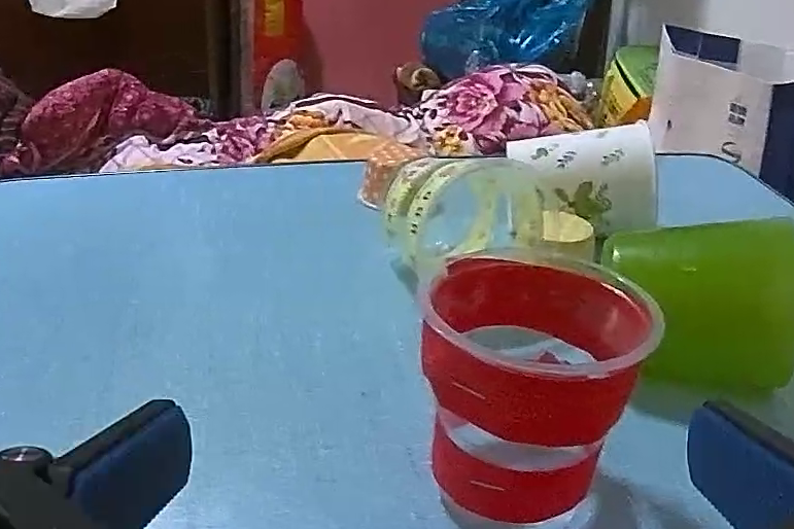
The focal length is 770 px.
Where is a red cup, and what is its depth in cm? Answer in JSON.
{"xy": [520, 428], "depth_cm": 22.0}
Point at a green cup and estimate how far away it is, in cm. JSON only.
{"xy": [726, 284], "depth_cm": 30.5}
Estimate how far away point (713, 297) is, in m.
0.306
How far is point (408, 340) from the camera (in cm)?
34.8
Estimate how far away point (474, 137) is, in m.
1.331
